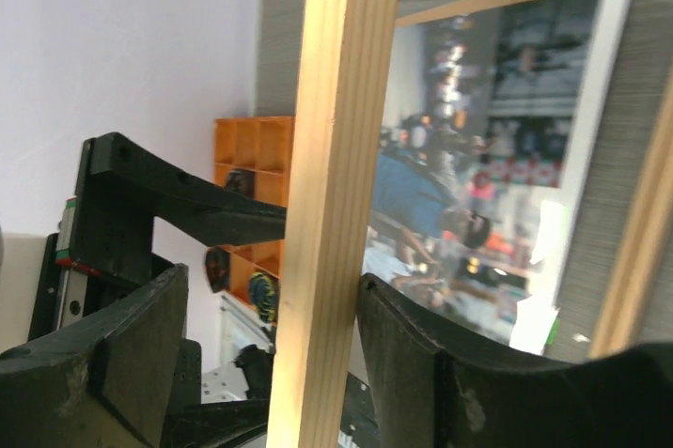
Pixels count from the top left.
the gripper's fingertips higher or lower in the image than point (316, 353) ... higher
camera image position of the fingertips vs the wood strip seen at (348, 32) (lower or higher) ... lower
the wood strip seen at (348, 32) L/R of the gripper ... right
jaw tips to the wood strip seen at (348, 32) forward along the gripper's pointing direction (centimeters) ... 3
